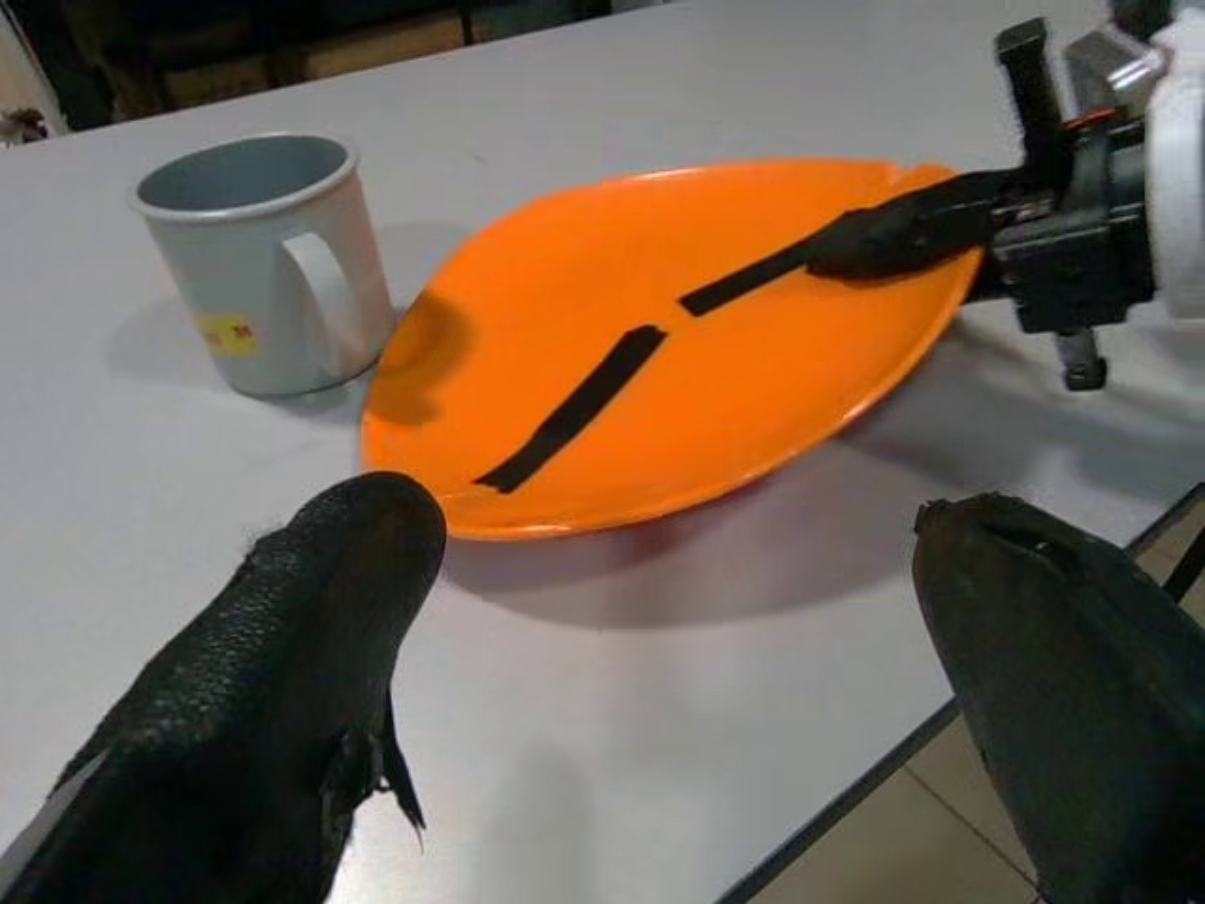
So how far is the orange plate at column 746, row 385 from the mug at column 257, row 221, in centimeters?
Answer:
It's about 17.5 centimeters.
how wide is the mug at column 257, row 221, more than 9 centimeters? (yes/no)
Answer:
No
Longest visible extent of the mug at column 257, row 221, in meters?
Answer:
close to 0.107 meters
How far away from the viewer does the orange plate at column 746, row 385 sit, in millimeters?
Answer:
It's about 264 millimeters away.
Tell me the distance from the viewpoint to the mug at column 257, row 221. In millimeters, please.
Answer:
I'd say 258 millimeters.
